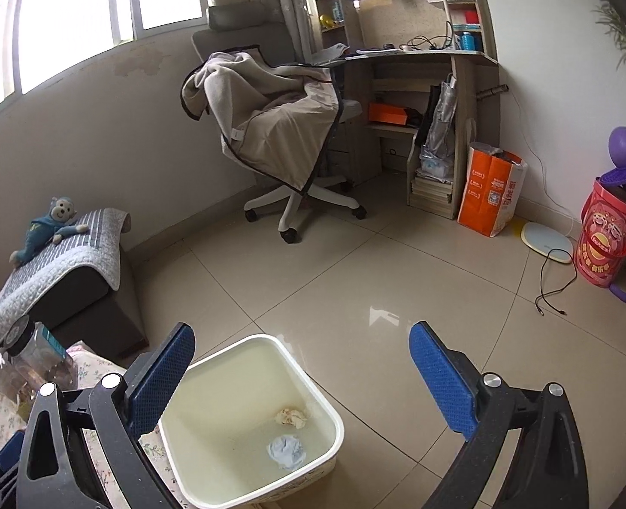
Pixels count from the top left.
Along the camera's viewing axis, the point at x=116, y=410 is 4.9 centimeters out.
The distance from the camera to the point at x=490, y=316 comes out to 62.5 centimeters.
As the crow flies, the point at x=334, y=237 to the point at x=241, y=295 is 43.8 centimeters.
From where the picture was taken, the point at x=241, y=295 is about 86.2 centimeters away.
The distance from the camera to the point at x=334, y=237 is 106.5 centimeters.
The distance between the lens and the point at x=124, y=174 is 94.8 centimeters.
